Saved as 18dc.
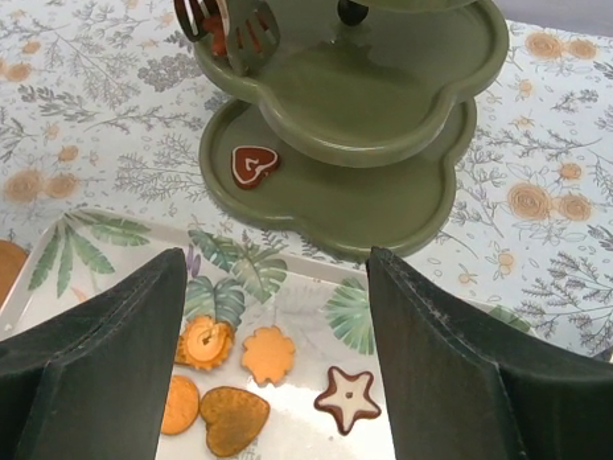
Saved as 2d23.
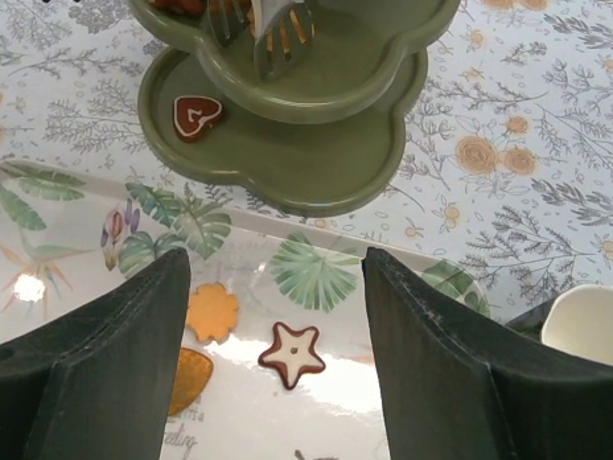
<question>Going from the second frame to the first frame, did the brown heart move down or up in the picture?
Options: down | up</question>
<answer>down</answer>
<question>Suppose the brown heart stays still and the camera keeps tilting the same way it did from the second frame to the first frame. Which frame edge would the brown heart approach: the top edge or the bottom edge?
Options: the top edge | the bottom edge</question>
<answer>the bottom edge</answer>
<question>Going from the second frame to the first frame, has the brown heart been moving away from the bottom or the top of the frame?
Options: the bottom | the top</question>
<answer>the top</answer>
